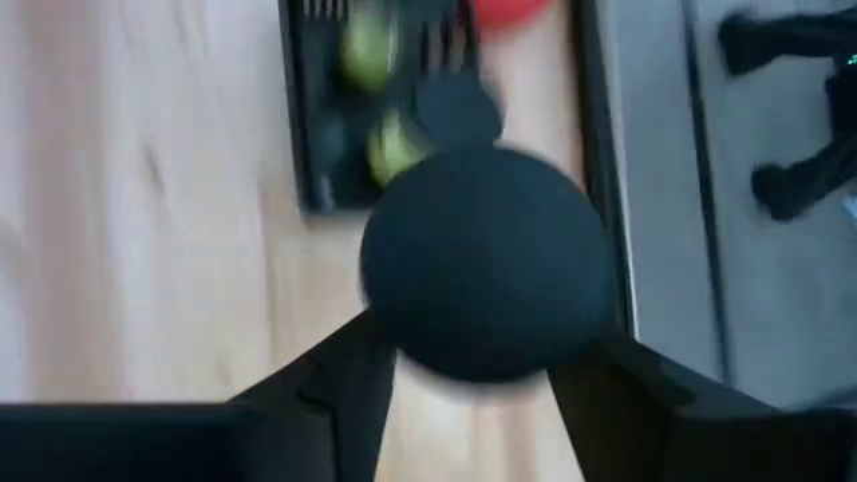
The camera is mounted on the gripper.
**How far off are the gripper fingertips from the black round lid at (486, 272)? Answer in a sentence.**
The black round lid at (486, 272) sits 0.036 m from the gripper's fingertips.

